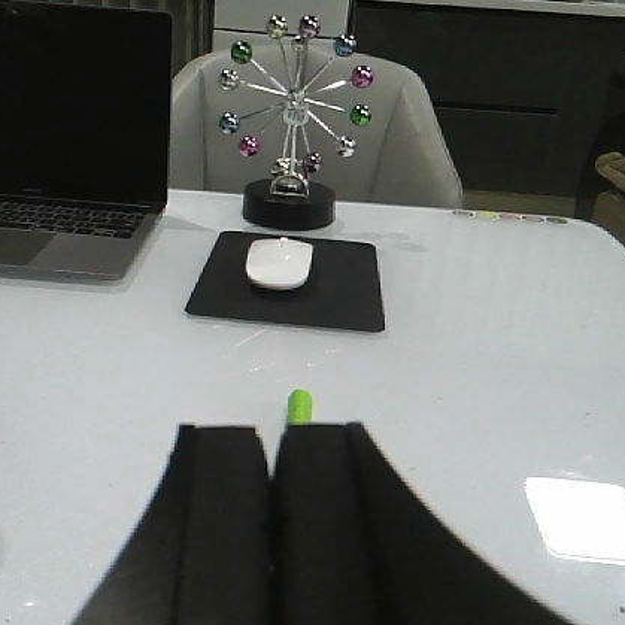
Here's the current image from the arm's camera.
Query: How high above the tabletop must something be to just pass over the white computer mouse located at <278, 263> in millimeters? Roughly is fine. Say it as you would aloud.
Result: Twenty-six millimetres.
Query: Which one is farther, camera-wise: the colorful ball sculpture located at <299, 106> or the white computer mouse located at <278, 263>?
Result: The colorful ball sculpture.
